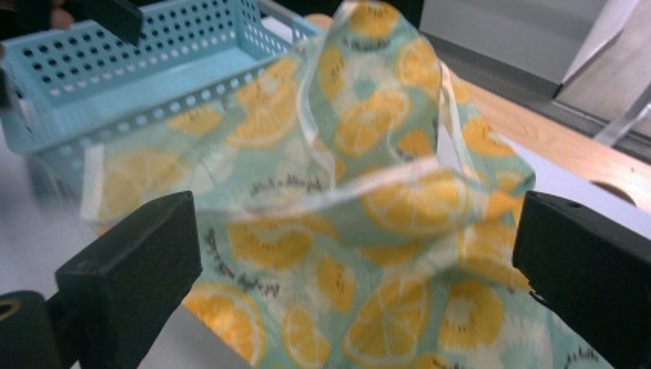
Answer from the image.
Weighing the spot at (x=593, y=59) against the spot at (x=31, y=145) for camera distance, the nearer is the spot at (x=31, y=145).
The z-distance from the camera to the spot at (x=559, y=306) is 3 inches.
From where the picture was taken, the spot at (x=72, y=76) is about 16 inches away.
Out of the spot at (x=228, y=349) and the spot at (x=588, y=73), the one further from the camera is the spot at (x=588, y=73).
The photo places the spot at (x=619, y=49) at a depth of 70 inches.
